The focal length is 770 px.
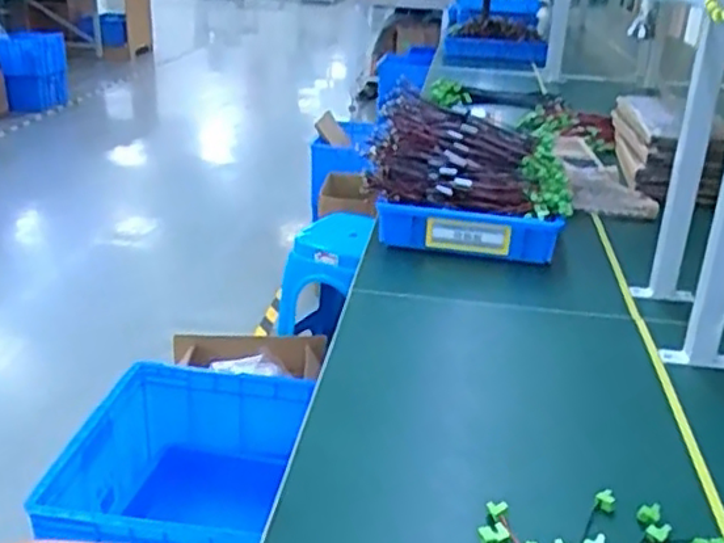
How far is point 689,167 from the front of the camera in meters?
1.04

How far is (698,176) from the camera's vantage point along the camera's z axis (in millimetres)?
1041

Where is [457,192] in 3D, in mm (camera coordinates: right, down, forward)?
(154, -128, 1250)

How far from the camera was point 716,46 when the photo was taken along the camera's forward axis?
97.4 cm

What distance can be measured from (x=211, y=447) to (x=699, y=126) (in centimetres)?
95.2

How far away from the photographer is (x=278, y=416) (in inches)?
54.28

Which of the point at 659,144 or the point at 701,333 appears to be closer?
the point at 701,333

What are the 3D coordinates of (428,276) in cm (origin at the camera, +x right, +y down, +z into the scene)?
(10.9, 0.8, 127.2)

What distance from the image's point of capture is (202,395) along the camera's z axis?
4.474 feet

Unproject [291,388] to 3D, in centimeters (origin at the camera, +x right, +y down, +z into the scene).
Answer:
(-12.4, 20.8, 136.7)

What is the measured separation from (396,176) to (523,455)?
19.35 inches

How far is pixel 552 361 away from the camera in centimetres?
113.0

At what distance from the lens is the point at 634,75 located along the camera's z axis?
273.2cm

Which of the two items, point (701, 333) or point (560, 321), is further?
point (560, 321)

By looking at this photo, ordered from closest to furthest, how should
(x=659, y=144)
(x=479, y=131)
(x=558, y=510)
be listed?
1. (x=558, y=510)
2. (x=479, y=131)
3. (x=659, y=144)

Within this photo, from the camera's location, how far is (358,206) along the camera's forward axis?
2.33 metres

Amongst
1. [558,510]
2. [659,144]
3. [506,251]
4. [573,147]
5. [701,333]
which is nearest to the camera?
[701,333]

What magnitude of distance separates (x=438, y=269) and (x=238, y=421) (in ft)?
1.49

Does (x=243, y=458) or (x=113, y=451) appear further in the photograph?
(x=243, y=458)

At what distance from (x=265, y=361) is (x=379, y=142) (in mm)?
637

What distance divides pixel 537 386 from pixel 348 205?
134.9 centimetres

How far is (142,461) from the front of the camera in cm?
131.2

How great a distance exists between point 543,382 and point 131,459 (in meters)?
0.69
